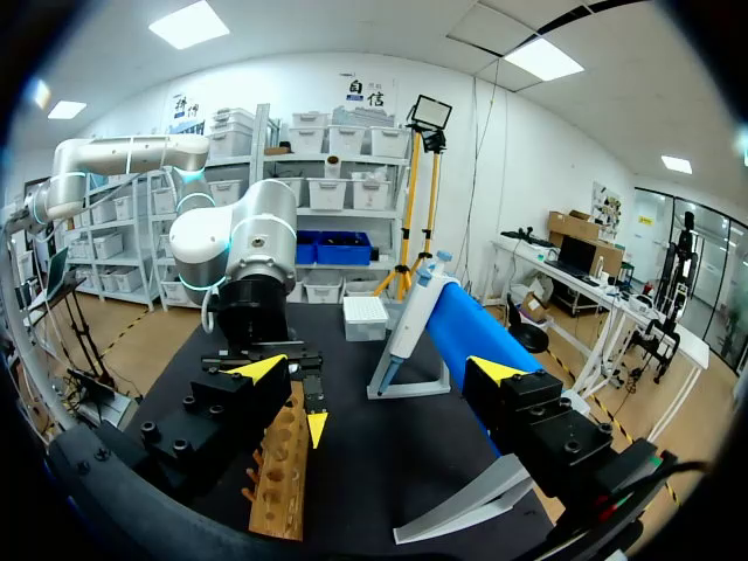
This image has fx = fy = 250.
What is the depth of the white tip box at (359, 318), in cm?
61.4
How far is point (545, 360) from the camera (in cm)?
163.5
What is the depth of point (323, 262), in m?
1.853
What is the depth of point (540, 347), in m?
1.249
